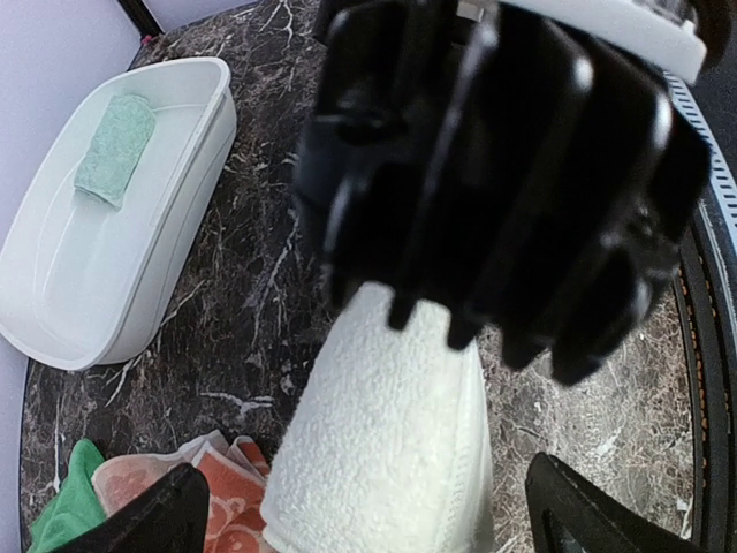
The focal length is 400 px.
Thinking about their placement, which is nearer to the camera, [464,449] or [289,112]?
[464,449]

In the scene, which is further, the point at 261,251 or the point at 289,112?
the point at 289,112

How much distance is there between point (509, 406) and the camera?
26.4cm

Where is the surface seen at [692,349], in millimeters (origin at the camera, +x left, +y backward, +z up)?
(-275, -241, -59)

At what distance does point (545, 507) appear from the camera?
0.261 feet

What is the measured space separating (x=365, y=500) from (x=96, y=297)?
41.8 centimetres

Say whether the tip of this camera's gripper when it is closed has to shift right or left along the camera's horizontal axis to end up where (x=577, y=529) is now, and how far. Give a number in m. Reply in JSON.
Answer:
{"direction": "right", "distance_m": 0.045}

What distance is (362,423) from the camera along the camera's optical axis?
0.300 feet

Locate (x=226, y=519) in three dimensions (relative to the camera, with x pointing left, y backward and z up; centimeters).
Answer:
(9.0, -22.4, -16.3)

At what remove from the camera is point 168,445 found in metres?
0.30

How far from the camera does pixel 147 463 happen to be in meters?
0.28

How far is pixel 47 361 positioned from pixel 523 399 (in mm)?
397

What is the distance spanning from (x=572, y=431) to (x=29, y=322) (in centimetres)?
54.9

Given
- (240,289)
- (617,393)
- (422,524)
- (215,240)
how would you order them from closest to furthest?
(422,524), (617,393), (240,289), (215,240)

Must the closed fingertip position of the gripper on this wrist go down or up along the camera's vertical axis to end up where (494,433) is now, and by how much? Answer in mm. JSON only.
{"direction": "down", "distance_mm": 59}

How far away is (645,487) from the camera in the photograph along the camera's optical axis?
215 millimetres

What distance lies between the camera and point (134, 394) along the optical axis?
1.082ft

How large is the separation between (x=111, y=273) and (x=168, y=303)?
0.328 ft

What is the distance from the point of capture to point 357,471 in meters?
0.09

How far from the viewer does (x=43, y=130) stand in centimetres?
42.5

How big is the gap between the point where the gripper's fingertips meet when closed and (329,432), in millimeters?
18

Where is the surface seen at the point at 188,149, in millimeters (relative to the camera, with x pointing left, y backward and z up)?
(150, -314, 113)

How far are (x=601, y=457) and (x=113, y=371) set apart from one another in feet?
1.46

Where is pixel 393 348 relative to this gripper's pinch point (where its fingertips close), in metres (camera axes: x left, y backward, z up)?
(-0.006, -0.005, 0.036)

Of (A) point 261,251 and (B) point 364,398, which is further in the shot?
(A) point 261,251

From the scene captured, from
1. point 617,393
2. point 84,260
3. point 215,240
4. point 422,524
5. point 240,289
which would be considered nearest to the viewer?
point 422,524

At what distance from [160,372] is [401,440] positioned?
0.32 m
